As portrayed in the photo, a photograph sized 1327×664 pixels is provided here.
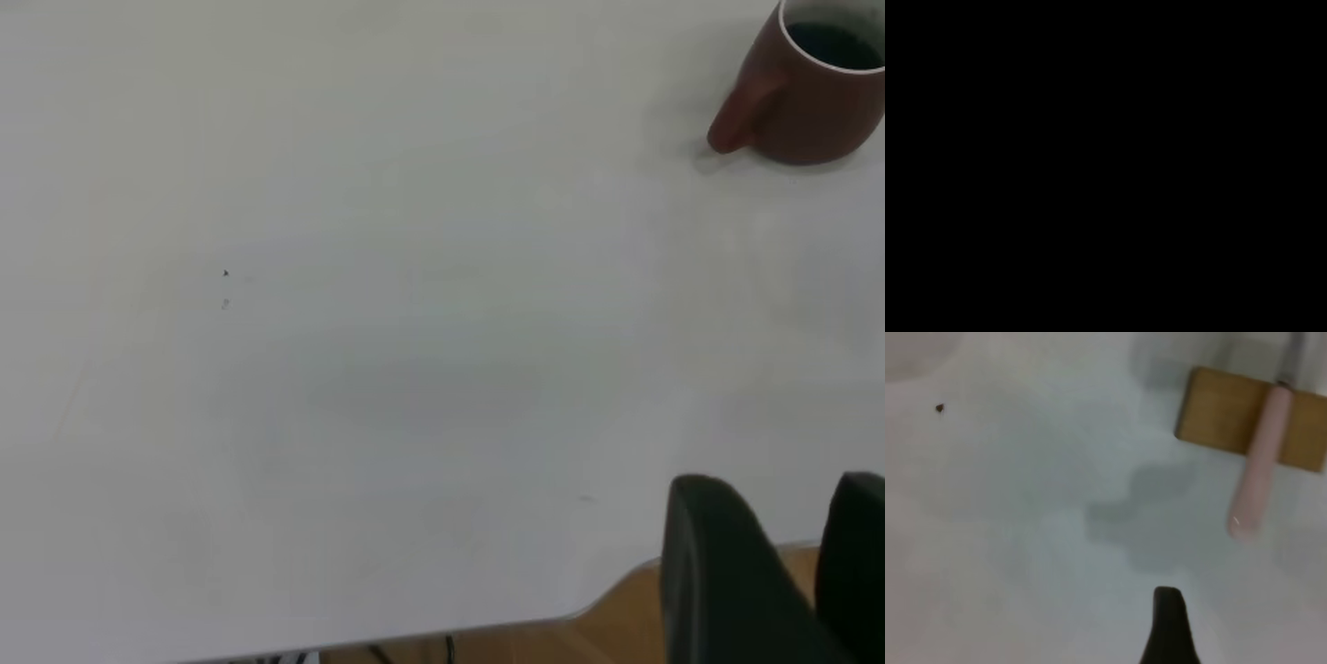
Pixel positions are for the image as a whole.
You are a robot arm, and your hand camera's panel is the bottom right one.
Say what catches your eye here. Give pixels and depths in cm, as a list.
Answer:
- pink spoon (1257, 467): 18.3 cm

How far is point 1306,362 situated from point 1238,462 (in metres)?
0.058

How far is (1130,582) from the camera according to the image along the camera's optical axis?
23.9 cm

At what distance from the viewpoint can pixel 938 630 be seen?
0.255 meters

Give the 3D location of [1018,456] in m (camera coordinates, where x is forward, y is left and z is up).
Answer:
(0.229, 0.046, 0.025)

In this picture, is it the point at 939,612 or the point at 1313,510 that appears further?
the point at 939,612

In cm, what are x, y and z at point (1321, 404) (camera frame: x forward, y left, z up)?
(18.7, -9.7, 4.3)

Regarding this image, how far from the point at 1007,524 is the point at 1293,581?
16.2 cm

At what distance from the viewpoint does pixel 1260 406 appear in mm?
191

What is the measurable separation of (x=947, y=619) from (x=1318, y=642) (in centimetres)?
21.5

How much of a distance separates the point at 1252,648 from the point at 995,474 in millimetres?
175

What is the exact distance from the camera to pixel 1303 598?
23.3 centimetres

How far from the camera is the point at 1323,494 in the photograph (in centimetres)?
22.1

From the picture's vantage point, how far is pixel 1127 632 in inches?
9.67

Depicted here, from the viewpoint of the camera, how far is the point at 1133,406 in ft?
0.718

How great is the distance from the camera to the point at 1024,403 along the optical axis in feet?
0.730
